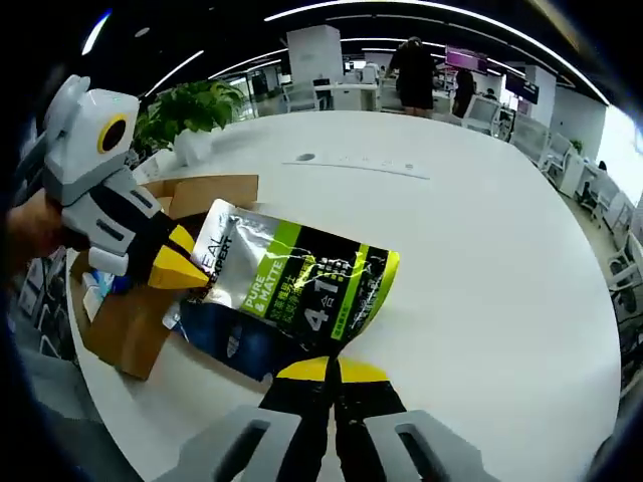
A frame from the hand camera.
How far away from the viewer does pixel (245, 399) sit?
[A] 5 cm [B] 8 cm [C] 13 cm [D] 22 cm
C
I want to know how far pixel (280, 163) is from the camera.
[A] 12 cm [B] 41 cm [C] 22 cm
B
How far does pixel (274, 320) lie from the point of view of this shot?
[A] 14 cm [B] 3 cm [C] 7 cm [D] 2 cm
A
What's the camera depth reading for pixel (302, 315)?
[A] 30 cm [B] 6 cm [C] 66 cm [D] 14 cm
D
Guess how far pixel (323, 391) is from the lens.
[A] 7 cm [B] 14 cm
A
Depth reading at pixel (458, 353)?
[A] 14 cm [B] 7 cm [C] 4 cm [D] 2 cm
A
